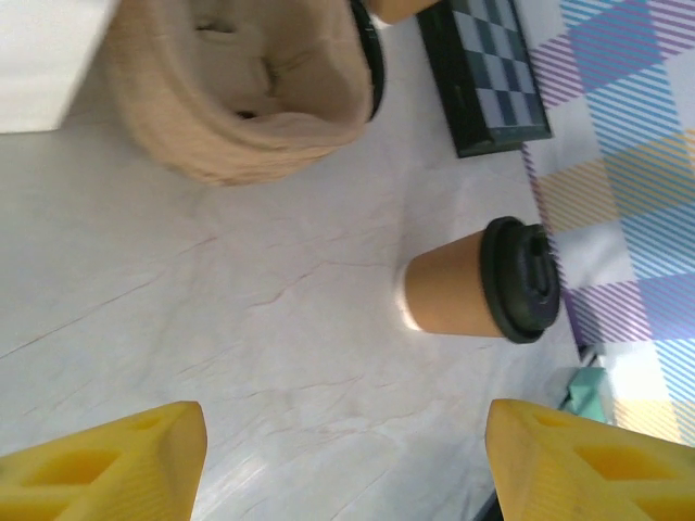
<question>Is the pulp cup carrier located at (239, 103) at less than 40 cm from the camera? Answer yes or no.</question>
<answer>yes</answer>
<question>I'm trying to tell which is farther from the camera, the point at (481, 147) or the point at (591, 176). Tell me briefly.</question>
<answer>That would be the point at (591, 176).</answer>
<question>Camera distance of the point at (205, 97)? Tell me briefly.</question>
<answer>It's roughly 15.3 cm from the lens.</answer>
<question>Depth of the point at (61, 456) from the viewer? Tell me briefly.</question>
<answer>I'd estimate 6.9 cm.</answer>
